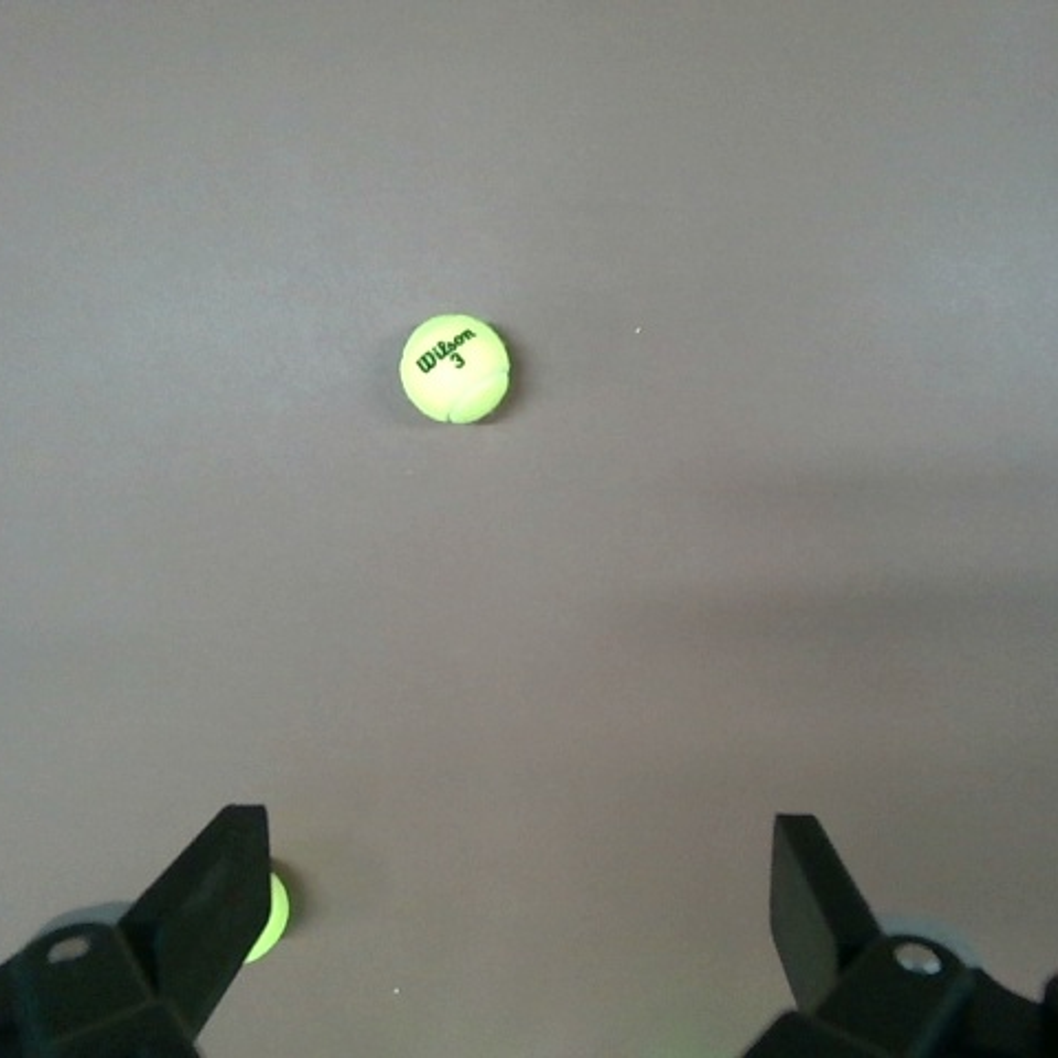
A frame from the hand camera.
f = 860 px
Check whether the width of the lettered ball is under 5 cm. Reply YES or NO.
NO
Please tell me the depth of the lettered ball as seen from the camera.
Looks like 51.8 cm.
